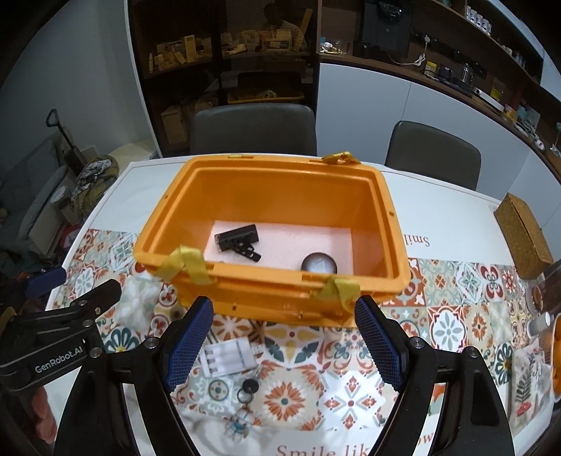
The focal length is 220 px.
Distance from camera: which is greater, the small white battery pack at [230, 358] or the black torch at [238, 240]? It's the black torch.
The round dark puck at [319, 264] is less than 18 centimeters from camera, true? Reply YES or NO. NO
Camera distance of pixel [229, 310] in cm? Depth: 29.7 centimeters.
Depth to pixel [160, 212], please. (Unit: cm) Roughly 23.6 centimeters from the viewpoint.
